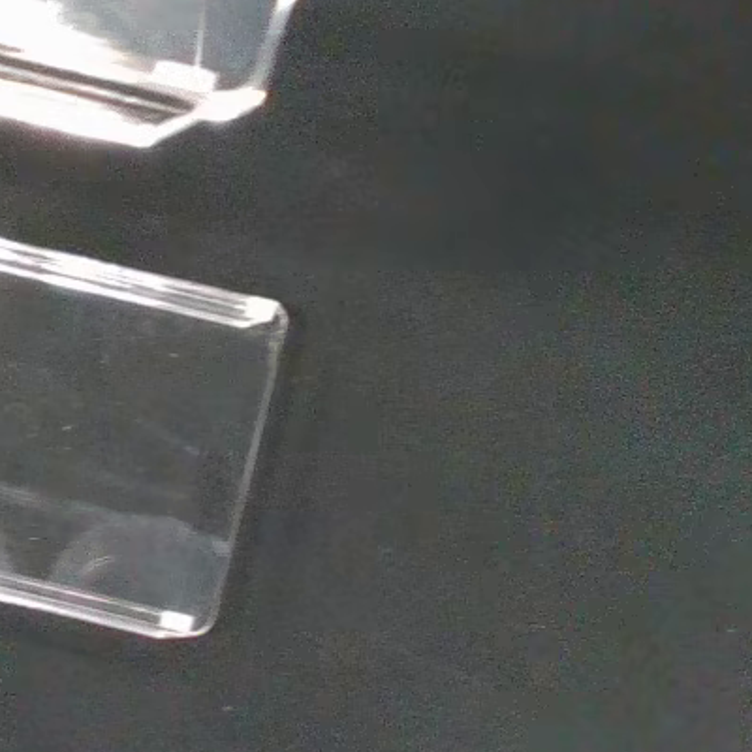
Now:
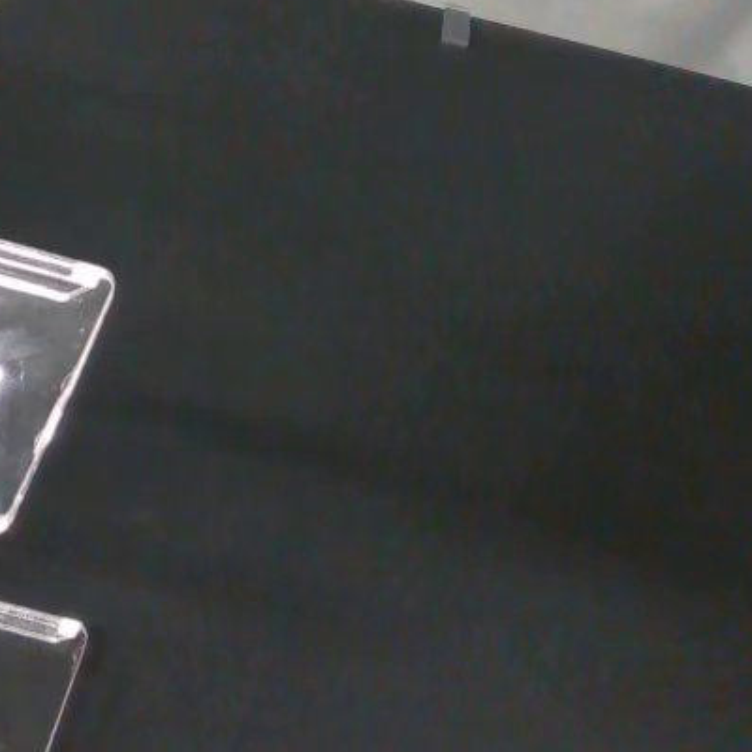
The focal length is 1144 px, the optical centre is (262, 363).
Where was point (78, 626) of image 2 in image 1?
[273, 307]
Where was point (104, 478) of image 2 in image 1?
[284, 124]
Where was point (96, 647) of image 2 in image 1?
[297, 332]
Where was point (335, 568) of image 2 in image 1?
[589, 227]
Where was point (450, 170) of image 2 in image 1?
out of view
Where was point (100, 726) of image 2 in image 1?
[310, 425]
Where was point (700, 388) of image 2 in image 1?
out of view
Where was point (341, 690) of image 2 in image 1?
[607, 377]
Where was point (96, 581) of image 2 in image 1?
[288, 252]
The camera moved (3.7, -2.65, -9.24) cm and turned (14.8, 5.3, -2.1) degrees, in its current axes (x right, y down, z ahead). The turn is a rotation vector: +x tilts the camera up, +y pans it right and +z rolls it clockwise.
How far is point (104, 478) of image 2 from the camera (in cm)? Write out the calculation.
Match in image 1: (284, 124)
Lens distortion: small
With the camera's turn undone = (284, 124) rotated by (-14.8, -5.3, 2.1) degrees = (181, 422)
Parallax in x = 181 − 104 = 77 px
Pixels from centre = 181 − 262 = -81 px
Depth = (focal length × move right − pixels from centre × move ahead) / parallax = (1144 × 3.7 − (-81) × (-9.24)) / 77 = (4232.8 − 748.44) / 77 = 3484.36 / 77 = 45.3 cm
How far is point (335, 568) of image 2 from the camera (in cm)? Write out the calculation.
Match in image 1: (589, 227)
Lens distortion: small
With the camera's turn undone = (589, 227) rotated by (-14.8, -5.3, 2.1) degrees = (477, 534)
Parallax in x = 477 − 335 = 142 px
Pixels from centre = 477 − 262 = 215 px
Depth = (focal length × move right − pixels from centre × move ahead) / parallax = (1144 × 3.7 − 215 × (-9.24)) / 142 = (4232.8 − (-1986.6)) / 142 = 6219.4 / 142 = 43.8 cm
